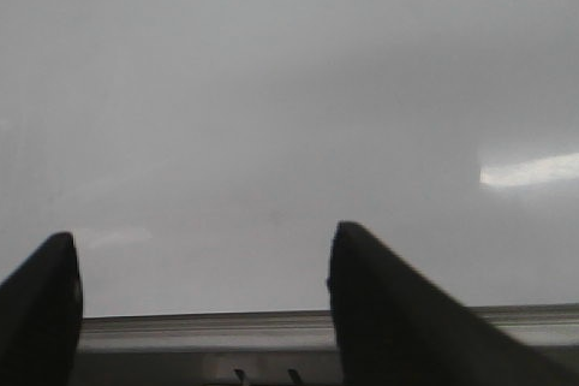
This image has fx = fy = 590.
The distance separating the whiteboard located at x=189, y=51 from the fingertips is 224 mm.
